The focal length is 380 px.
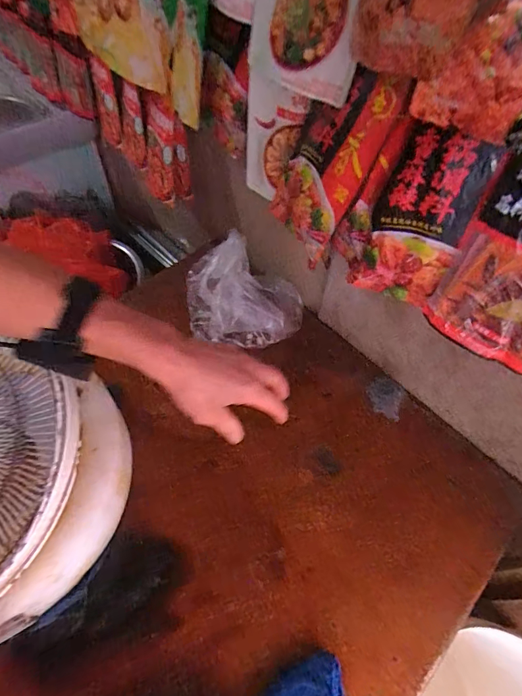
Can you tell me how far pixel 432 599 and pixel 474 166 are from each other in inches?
22.35

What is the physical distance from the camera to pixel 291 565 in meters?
0.56

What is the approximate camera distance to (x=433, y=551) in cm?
58.4

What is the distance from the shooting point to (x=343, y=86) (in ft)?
1.45

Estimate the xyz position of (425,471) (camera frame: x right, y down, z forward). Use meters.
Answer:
(0.281, 0.210, 0.650)

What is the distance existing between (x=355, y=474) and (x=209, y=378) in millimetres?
383

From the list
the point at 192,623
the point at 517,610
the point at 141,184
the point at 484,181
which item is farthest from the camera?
the point at 141,184

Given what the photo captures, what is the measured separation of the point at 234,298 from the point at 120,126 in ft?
1.94

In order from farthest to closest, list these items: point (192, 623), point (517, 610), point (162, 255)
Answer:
1. point (162, 255)
2. point (517, 610)
3. point (192, 623)

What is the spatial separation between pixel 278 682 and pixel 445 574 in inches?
11.04

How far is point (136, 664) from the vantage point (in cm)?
49.9

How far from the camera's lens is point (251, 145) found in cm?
60.3

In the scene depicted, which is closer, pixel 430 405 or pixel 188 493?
pixel 188 493

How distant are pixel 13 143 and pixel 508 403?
1.33m

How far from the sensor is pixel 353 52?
408 millimetres

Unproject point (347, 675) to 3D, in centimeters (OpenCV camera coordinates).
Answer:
(11.2, 42.7, 49.5)

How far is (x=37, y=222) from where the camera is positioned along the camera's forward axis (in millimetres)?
971

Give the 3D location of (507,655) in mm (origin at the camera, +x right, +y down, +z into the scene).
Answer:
(468, 585, 722)

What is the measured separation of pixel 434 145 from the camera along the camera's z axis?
40.6cm

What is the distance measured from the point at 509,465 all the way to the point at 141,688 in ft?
2.05

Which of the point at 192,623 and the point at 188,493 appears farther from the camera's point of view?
the point at 188,493

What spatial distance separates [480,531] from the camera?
610 millimetres

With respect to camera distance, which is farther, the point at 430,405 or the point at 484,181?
the point at 430,405
